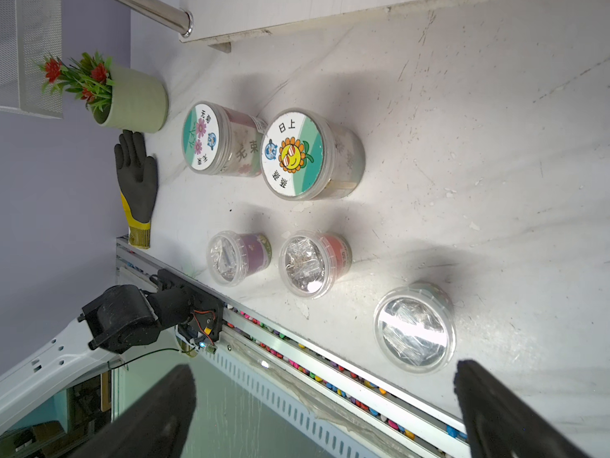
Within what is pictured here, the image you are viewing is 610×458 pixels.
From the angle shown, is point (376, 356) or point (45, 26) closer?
point (376, 356)

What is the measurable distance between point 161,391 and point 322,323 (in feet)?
0.997

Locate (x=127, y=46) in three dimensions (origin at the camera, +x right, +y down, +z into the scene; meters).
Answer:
(-0.397, -0.383, 0.637)

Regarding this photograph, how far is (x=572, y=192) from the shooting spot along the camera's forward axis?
21.1 centimetres

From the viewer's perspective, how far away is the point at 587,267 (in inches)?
8.29

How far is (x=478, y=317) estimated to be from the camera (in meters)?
0.261

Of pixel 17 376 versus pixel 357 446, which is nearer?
pixel 357 446

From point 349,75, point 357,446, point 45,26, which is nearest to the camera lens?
point 349,75

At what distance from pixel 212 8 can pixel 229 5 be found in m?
0.034

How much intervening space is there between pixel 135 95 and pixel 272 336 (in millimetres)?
441

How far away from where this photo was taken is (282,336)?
0.425 metres

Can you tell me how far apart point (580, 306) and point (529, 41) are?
0.688ft

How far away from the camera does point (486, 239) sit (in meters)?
0.251

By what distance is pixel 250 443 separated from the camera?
1.595ft

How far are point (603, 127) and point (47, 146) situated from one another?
0.849 meters

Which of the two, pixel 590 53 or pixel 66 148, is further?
pixel 66 148

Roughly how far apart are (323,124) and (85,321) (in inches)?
16.96

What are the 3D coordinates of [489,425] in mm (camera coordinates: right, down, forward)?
(52, 51, 76)

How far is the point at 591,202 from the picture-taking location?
0.205 meters

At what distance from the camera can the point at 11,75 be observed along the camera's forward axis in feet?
1.643

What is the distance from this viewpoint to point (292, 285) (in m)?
0.314

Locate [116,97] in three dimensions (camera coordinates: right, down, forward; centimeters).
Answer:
(-30.6, -20.0, 46.7)

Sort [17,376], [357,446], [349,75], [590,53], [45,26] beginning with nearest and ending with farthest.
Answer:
1. [590,53]
2. [349,75]
3. [357,446]
4. [17,376]
5. [45,26]
